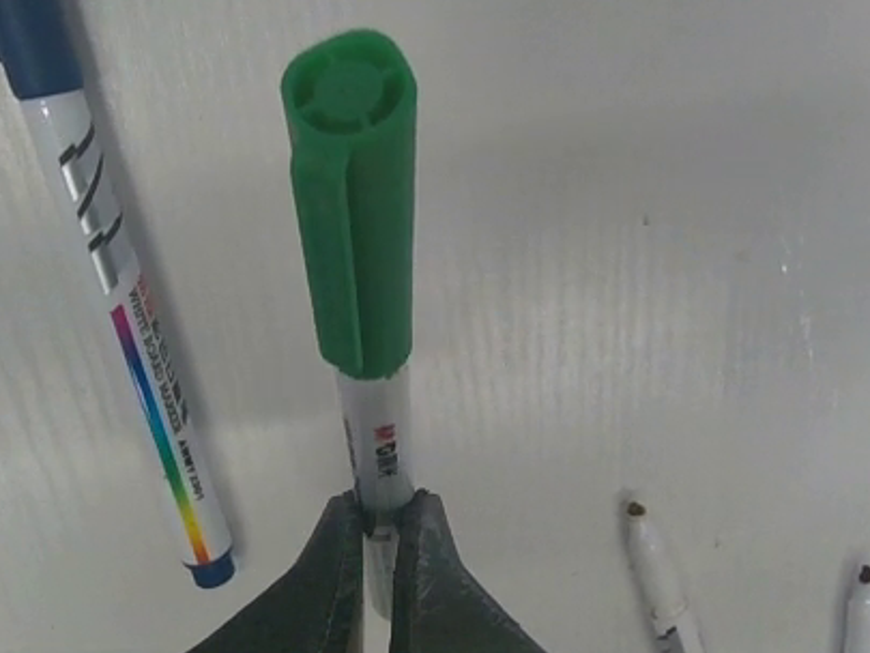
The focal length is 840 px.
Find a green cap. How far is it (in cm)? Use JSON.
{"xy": [351, 84], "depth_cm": 7.1}
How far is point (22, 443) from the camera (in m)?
0.163
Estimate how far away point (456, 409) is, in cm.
17.4
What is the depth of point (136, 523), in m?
0.174
